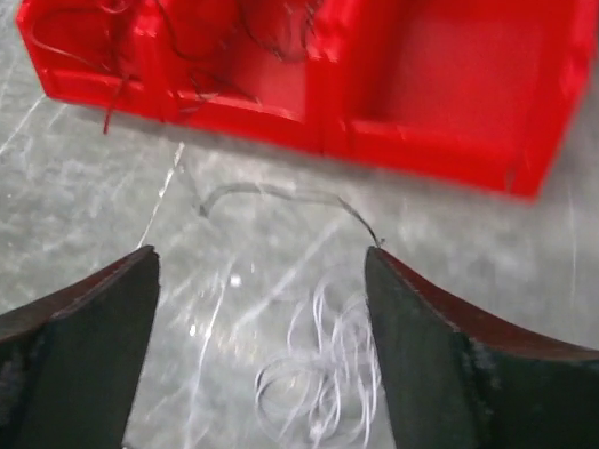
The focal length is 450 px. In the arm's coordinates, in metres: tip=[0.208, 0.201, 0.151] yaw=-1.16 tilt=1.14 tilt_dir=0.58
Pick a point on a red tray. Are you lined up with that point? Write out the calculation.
Red tray: at (440, 55)
Spot straight below the gripper: (348, 283)
Gap right in the image ~ 0.065 m
Gap up in the image ~ 0.147 m
Image right, in the arm's axes = (cos(yaw), sin(yaw)) = (cos(-1.16), sin(-1.16)) = (0.399, -0.917)
Image up, in the arm's axes = (-sin(yaw), cos(yaw)) = (0.917, 0.399)
Move = gap right * image right + gap up * image up = 0.065 * (0.399, -0.917) + 0.147 * (0.917, 0.399) = (0.161, -0.001) m
Target = tip + move = (0.208, 0.201) + (0.161, -0.001) = (0.369, 0.200) m
Distance to move = sqrt(0.161**2 + (-0.001)**2) = 0.161 m
Lined up (within 0.02 m)? 0.161 >= 0.02, so no
